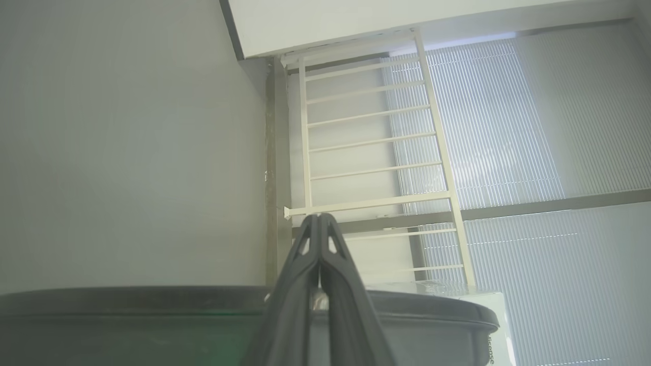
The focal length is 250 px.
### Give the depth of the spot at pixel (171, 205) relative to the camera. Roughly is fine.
~65 centimeters.

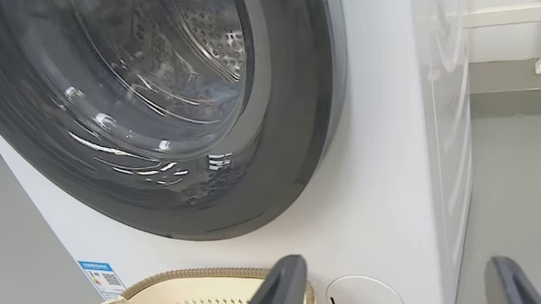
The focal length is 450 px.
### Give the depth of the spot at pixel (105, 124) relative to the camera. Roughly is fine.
~59 centimeters.

